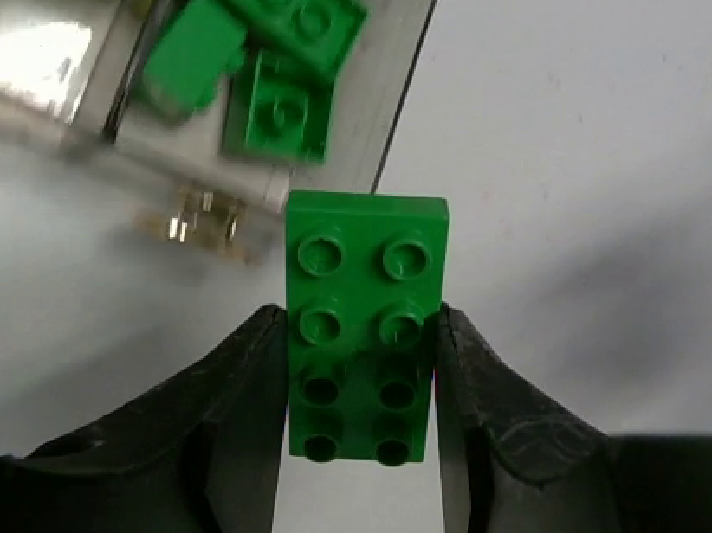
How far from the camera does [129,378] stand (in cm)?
23.7

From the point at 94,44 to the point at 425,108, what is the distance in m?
0.137

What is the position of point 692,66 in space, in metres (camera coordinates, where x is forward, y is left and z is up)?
(0.394, -0.202, 0.120)

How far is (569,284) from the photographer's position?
13.73 inches

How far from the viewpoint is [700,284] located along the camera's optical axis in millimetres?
411

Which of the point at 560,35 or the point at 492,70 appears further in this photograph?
the point at 560,35

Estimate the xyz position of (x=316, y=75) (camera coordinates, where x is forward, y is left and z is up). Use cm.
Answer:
(23.1, 1.3, 6.5)

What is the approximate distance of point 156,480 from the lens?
0.065 metres

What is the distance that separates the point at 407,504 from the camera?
0.303 metres

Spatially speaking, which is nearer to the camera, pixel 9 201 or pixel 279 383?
pixel 279 383

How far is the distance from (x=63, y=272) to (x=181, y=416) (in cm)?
15.5

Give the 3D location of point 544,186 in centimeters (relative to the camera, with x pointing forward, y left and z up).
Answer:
(33.5, -9.5, 4.0)

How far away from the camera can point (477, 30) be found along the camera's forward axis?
1.009 feet

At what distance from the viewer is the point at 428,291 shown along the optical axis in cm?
13.5

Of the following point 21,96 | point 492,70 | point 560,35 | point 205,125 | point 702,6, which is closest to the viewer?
point 21,96

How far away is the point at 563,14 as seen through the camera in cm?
33.6

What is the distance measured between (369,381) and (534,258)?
210 millimetres

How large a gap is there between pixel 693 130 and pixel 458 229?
0.635 ft

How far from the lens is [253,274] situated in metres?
0.258

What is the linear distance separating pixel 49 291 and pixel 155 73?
0.078 meters

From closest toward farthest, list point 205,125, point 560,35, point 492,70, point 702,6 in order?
point 205,125, point 492,70, point 560,35, point 702,6

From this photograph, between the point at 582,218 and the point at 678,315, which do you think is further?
the point at 678,315

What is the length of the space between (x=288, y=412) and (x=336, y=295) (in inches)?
1.28
